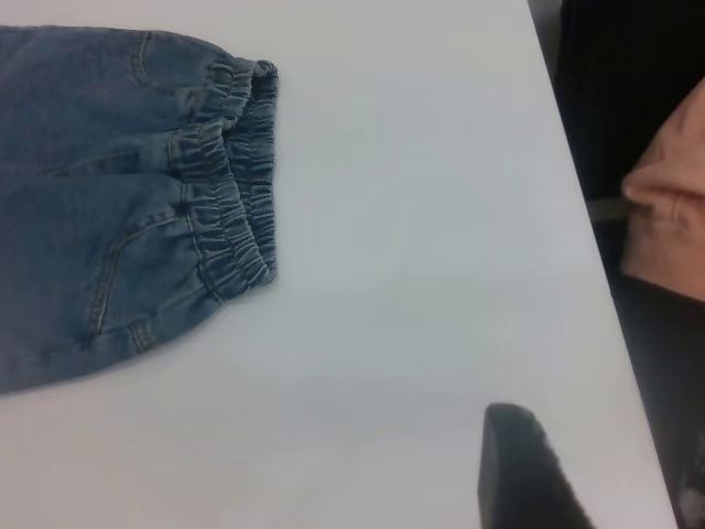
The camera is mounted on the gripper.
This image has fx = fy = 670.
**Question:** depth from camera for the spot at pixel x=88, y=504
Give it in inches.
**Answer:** 16.3 inches

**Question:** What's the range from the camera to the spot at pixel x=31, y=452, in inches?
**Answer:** 17.0 inches

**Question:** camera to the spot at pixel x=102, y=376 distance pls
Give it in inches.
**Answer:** 18.0 inches

